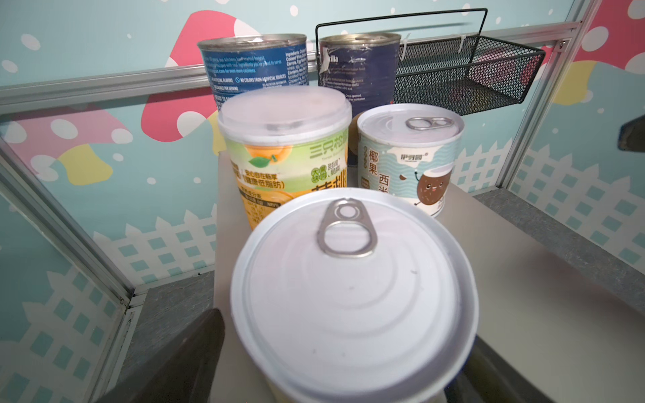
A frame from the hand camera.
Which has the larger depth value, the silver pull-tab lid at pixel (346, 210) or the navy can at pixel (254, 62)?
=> The navy can.
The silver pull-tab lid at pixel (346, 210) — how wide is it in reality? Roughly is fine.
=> 2 centimetres.
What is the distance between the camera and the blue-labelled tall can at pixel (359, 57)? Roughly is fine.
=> 18 centimetres.
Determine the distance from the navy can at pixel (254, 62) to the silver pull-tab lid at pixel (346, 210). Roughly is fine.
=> 12 centimetres.
